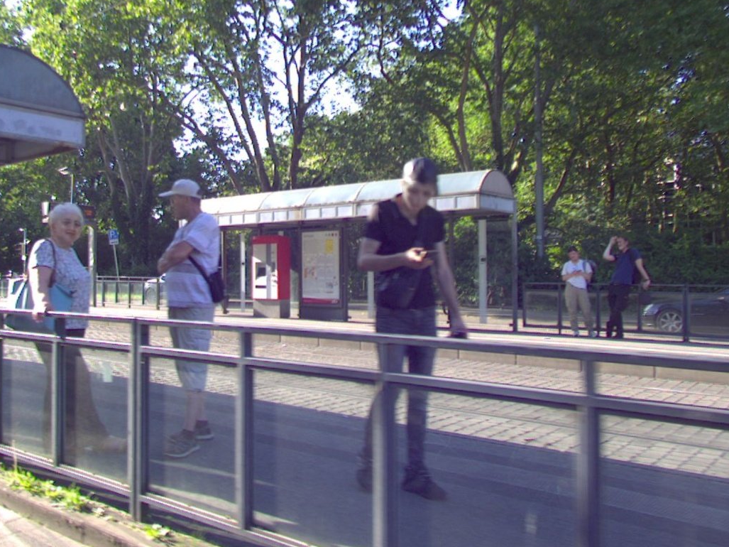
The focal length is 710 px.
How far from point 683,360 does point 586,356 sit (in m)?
1.26

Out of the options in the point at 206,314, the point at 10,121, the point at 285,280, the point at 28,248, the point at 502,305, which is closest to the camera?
the point at 28,248

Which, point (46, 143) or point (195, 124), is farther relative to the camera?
point (195, 124)

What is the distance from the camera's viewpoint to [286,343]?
14.3 meters

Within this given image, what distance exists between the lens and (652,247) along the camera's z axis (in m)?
26.7

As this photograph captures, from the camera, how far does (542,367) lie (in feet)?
36.9

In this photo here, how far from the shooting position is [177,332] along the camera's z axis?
4.65 meters

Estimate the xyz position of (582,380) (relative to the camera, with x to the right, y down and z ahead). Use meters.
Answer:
(2.92, 1.41, 10.15)

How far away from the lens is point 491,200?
44.5 ft

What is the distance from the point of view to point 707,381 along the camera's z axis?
10.1m

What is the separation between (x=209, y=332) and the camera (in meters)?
4.63

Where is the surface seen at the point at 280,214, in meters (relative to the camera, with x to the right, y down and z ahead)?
(-1.94, -1.29, 15.85)

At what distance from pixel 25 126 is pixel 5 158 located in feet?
4.78

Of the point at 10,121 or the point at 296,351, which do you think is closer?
the point at 10,121

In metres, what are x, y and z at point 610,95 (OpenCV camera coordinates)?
(10.82, -7.73, 33.09)

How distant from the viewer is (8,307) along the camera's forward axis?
4.08 metres

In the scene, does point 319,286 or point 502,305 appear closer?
point 502,305

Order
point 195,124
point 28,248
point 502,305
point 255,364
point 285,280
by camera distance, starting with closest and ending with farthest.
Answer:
point 28,248, point 255,364, point 285,280, point 502,305, point 195,124

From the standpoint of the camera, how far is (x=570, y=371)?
11.0 m

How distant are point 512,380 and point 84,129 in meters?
6.43

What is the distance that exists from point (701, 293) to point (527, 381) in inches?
178

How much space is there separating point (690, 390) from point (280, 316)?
9937 mm

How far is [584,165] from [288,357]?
83.3 feet
